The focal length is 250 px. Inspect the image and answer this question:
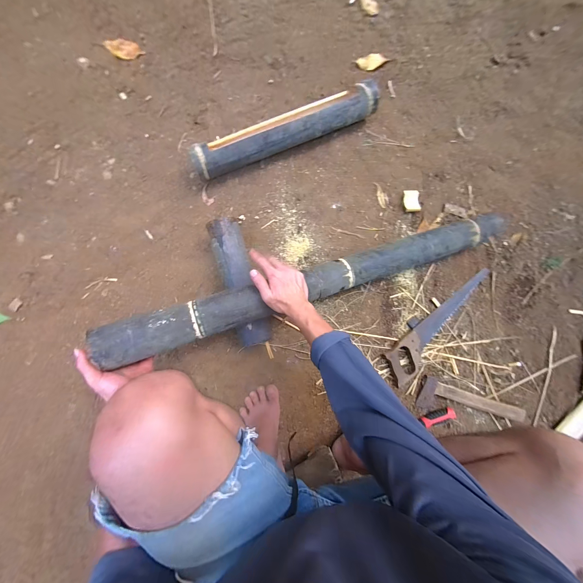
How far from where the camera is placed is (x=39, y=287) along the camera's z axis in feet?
2.018

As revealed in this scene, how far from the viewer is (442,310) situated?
702mm

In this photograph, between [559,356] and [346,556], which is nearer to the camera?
[346,556]

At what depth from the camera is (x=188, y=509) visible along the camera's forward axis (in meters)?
0.255

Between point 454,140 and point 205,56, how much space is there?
742mm

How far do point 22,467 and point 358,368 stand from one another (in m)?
0.884

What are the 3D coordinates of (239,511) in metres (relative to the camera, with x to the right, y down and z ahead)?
(-0.067, 0.280, 0.313)

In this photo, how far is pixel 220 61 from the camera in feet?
2.193

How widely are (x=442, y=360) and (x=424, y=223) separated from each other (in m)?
0.396

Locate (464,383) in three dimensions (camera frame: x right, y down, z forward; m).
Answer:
(0.485, 0.258, 0.689)

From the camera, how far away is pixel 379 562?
20.8cm

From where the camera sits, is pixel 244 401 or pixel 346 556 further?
pixel 244 401

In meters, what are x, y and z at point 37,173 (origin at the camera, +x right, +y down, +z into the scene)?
(-0.633, -0.294, 0.610)

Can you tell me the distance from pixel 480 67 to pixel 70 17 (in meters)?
1.142

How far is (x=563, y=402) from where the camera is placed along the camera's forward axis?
671mm

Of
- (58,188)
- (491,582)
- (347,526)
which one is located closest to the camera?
(491,582)

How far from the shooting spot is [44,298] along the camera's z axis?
0.619 meters

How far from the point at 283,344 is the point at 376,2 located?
101.5cm

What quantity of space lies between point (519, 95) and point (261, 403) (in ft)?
3.899

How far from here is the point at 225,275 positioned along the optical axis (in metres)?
0.590

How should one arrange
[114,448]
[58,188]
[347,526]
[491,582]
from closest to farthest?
[491,582] → [114,448] → [347,526] → [58,188]

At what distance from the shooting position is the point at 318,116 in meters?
0.605

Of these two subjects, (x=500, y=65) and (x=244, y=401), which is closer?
(x=244, y=401)
